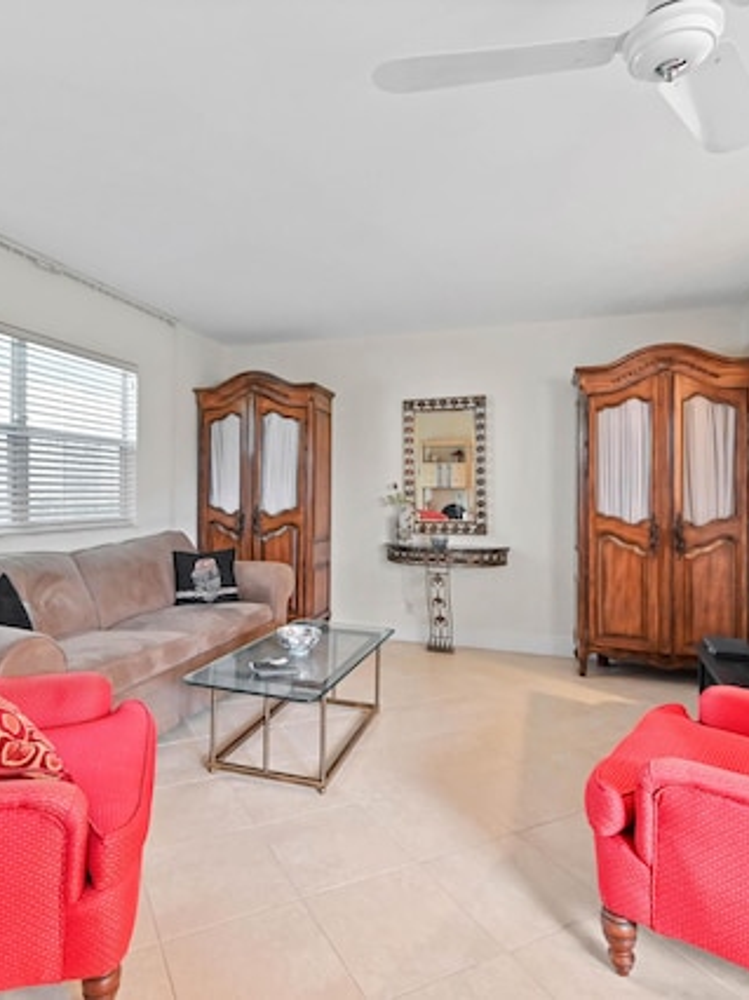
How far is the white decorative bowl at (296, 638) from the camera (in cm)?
280.1
